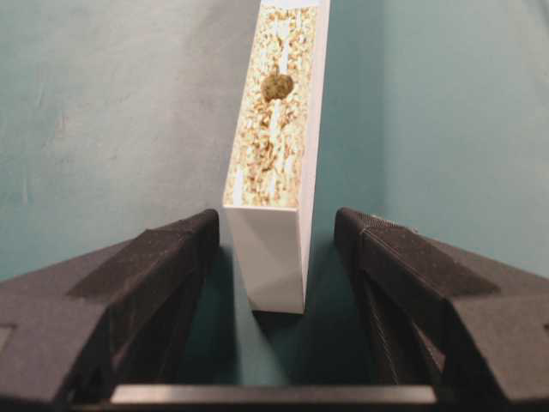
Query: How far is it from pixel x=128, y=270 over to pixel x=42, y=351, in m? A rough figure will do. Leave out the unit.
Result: 0.03
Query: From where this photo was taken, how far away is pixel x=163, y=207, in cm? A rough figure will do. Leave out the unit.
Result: 16
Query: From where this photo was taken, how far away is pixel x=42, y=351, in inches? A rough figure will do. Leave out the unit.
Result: 3
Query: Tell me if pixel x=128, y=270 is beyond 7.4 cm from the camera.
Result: yes
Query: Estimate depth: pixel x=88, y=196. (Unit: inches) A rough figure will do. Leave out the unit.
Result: 6
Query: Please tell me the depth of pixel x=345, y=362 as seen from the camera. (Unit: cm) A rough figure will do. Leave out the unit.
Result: 13
